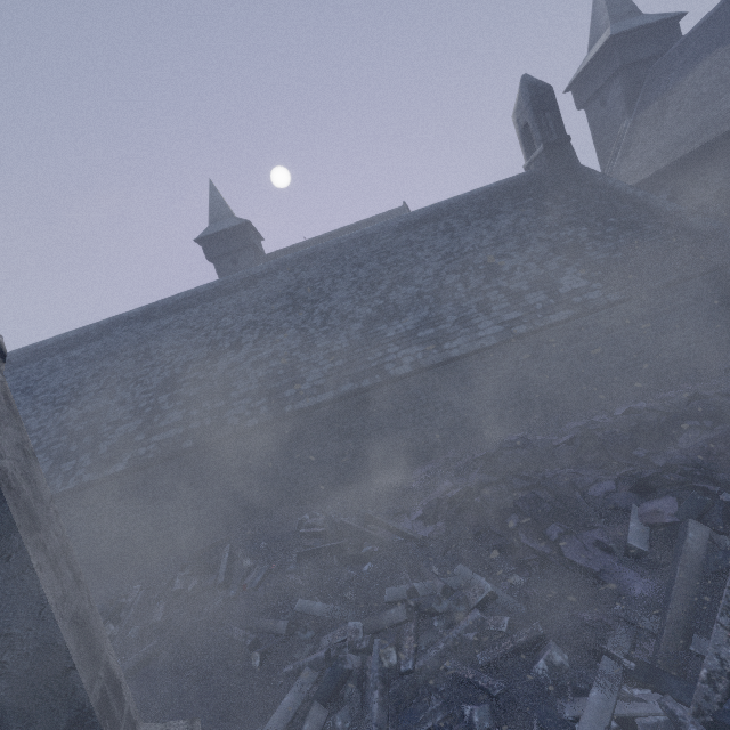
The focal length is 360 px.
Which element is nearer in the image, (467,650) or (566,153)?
(467,650)

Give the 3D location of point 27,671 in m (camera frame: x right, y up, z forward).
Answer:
(-1.44, -1.31, 1.56)

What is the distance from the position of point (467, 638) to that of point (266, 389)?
29.5 ft

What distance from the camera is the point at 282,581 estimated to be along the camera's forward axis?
6.98m

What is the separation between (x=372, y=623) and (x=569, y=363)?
30.7ft

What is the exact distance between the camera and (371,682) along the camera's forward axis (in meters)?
4.22

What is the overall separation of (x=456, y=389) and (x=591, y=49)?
25.6m

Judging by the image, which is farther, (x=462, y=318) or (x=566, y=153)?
(x=566, y=153)

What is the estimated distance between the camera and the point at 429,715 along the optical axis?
3951mm

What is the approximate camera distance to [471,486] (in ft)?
24.0

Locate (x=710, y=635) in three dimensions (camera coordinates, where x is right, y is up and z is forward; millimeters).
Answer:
(3508, -2754, 3711)

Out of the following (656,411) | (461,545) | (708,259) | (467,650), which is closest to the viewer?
(467,650)

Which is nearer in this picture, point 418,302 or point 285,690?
point 285,690

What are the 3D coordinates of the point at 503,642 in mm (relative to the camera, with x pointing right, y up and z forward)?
(1596, -3198, 4203)

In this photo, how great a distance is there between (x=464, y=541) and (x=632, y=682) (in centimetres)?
288

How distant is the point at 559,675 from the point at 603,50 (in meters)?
29.5

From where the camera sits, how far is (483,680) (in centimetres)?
392

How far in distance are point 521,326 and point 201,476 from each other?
10723 mm

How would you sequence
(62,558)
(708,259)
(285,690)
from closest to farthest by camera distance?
(62,558), (285,690), (708,259)

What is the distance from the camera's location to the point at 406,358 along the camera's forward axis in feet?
36.9

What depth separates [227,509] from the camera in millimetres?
11195

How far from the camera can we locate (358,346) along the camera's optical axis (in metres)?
12.1

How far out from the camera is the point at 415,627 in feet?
15.8
